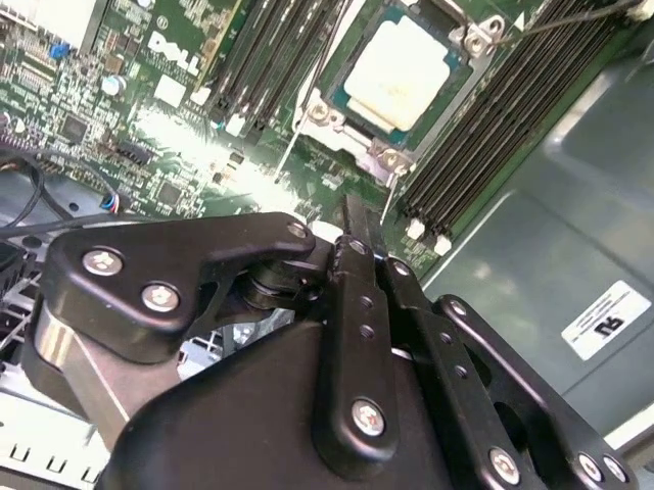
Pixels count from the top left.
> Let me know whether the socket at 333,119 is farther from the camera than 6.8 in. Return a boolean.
true
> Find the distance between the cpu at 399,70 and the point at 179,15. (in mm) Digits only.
111
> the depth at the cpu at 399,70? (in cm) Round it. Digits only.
20
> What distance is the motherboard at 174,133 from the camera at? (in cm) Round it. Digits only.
22
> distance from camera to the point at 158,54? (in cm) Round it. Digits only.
20
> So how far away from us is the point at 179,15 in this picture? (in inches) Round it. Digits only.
8
